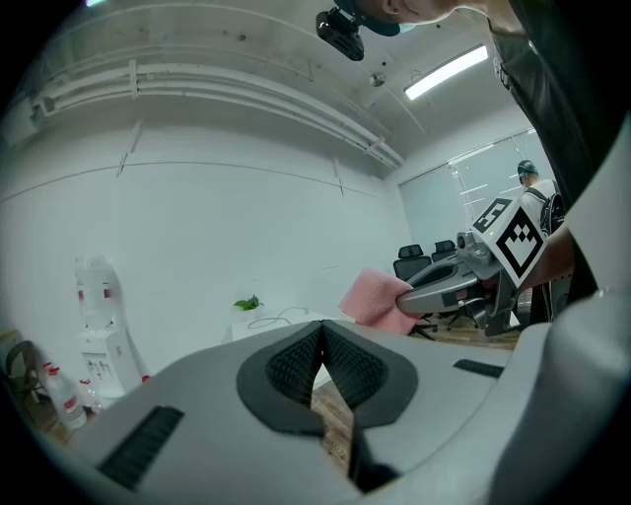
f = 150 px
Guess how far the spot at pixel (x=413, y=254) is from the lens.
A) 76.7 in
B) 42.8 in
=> A) 76.7 in
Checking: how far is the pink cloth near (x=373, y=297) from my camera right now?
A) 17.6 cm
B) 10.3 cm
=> A) 17.6 cm
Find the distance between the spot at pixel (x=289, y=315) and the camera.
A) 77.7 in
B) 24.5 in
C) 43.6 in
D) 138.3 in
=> C) 43.6 in
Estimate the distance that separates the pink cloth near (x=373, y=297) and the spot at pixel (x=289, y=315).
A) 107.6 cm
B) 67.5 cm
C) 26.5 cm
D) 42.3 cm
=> A) 107.6 cm
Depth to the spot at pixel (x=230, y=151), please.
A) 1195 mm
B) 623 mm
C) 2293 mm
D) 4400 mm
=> A) 1195 mm
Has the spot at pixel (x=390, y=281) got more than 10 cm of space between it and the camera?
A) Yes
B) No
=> A) Yes
